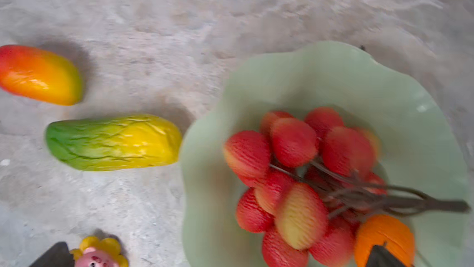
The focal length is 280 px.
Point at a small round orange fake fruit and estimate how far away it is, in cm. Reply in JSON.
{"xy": [386, 235], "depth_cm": 21.5}
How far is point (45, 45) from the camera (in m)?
0.299
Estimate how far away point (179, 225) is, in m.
0.280
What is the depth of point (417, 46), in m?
0.291
